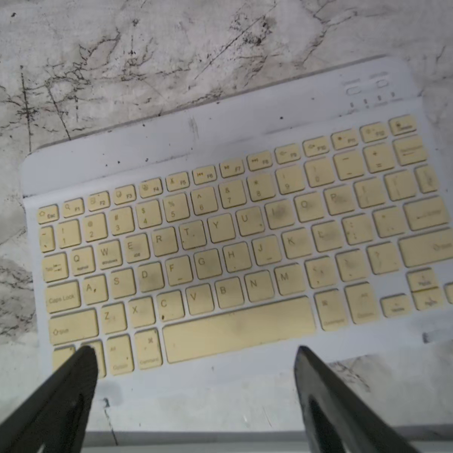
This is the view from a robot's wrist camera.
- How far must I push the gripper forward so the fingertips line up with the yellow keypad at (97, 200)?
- The yellow keypad at (97, 200): 0.086m.
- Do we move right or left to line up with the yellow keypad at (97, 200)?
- From what I can see, left.
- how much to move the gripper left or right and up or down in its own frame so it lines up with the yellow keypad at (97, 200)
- Move the gripper 0.064m to the left and 0.026m up.
